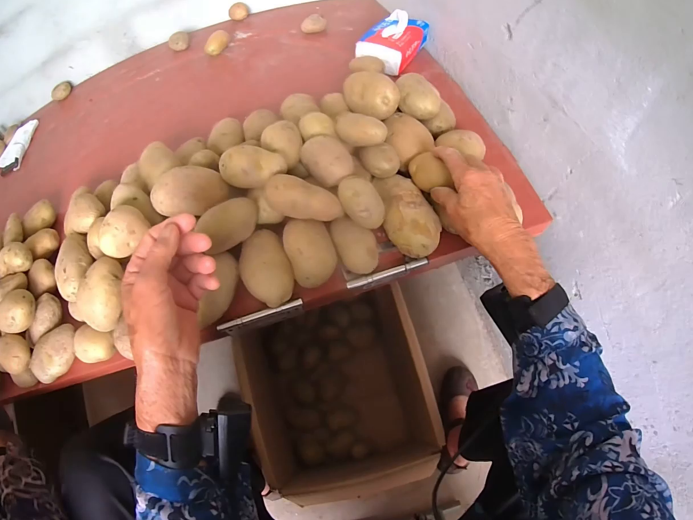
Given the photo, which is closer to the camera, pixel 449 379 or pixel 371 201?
pixel 371 201

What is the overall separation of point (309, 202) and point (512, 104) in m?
0.354

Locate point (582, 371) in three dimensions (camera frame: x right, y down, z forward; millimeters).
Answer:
(203, 94, 242)

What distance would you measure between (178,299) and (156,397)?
88 millimetres

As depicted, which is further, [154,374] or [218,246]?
[218,246]

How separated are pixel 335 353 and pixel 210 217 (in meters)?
0.478

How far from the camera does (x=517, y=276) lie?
0.920 feet

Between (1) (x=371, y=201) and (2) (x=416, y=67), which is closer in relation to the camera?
(1) (x=371, y=201)

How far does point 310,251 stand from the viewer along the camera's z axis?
1.179 ft

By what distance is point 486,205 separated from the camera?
0.309 m

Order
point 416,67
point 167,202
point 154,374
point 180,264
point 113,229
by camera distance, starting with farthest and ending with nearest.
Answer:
point 416,67 → point 167,202 → point 113,229 → point 180,264 → point 154,374

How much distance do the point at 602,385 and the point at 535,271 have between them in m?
0.123

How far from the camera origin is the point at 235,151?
35.7cm

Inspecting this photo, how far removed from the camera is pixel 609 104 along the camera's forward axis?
291 mm

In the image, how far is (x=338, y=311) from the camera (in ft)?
2.424

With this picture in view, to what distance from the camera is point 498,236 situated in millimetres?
299

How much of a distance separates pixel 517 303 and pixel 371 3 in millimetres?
815

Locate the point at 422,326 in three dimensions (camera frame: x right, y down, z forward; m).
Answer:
(0.180, 0.158, 0.809)

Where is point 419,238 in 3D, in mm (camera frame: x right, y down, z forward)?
(80, -24, 383)

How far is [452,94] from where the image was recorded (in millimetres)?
552

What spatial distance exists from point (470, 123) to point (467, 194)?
0.280 meters

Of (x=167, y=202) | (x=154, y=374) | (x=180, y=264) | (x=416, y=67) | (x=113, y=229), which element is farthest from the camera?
(x=416, y=67)

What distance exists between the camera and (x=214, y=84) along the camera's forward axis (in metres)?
0.557
